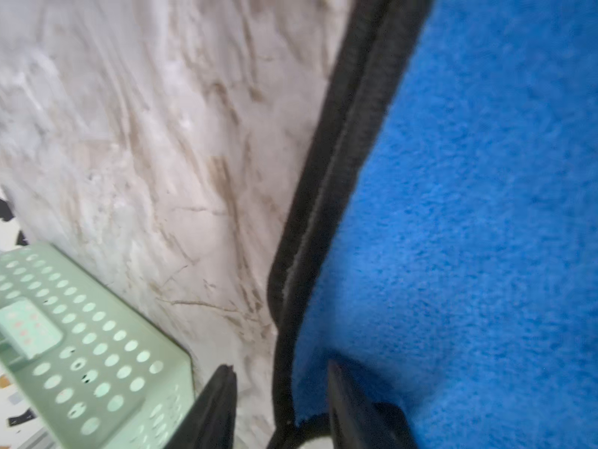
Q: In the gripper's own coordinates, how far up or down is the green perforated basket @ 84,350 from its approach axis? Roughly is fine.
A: 7 cm down
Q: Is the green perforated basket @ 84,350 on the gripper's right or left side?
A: Left
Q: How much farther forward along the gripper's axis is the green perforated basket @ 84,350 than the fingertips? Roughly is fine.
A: 7 cm
